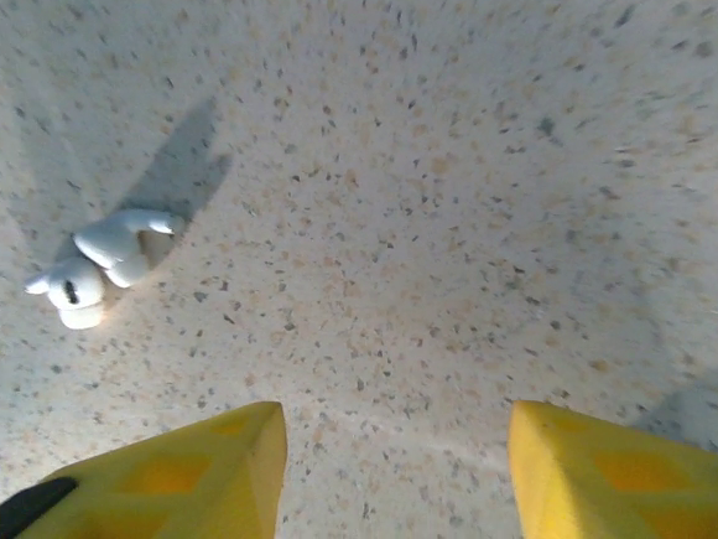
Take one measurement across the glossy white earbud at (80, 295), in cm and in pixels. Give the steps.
Real size ~ 2.1 cm
Endpoints: (51, 269), (102, 315)
Apparent size = sqrt((102 - 51)**2 + (315 - 269)**2) = 69 px
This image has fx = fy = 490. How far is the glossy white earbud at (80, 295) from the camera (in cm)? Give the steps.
Distance from the camera = focal length * real size / apparent size = 490 * 2.1 / 69 = 14.9 cm
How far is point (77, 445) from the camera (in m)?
0.172
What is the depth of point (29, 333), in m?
0.174
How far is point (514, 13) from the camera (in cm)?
11.3
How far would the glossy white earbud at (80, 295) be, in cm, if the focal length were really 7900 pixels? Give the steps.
Distance from the camera = focal length * real size / apparent size = 7900 * 2.1 / 69 = 240.4 cm
